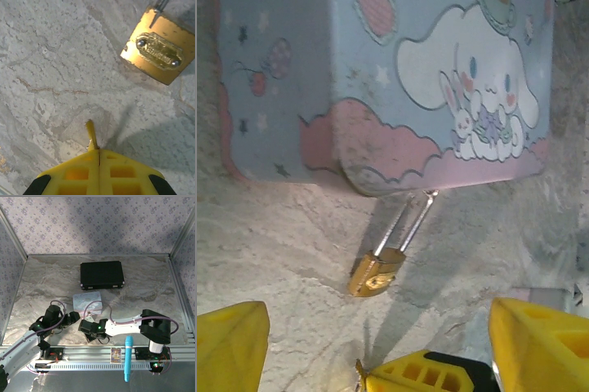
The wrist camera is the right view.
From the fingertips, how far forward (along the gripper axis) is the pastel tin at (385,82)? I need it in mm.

24 mm.

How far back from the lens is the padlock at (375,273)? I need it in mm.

171 mm.

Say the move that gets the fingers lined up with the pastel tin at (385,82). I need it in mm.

Right: 2 mm, up: 62 mm.

